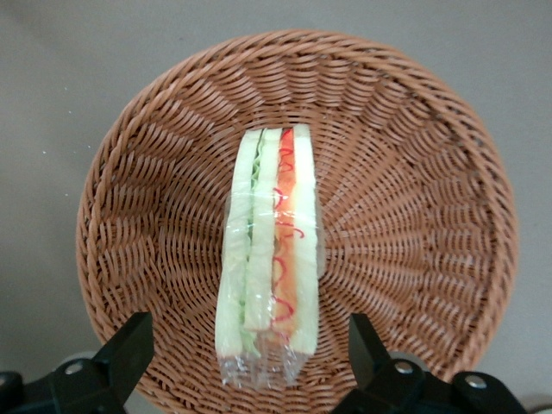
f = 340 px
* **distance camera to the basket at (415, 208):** 25.8 cm
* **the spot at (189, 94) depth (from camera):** 21.1 cm
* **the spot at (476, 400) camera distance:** 8.9 cm
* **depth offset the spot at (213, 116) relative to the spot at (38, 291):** -4.2 cm
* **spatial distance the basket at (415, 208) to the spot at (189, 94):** 18.3 cm
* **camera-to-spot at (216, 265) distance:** 26.7 cm
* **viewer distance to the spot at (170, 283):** 27.0 cm
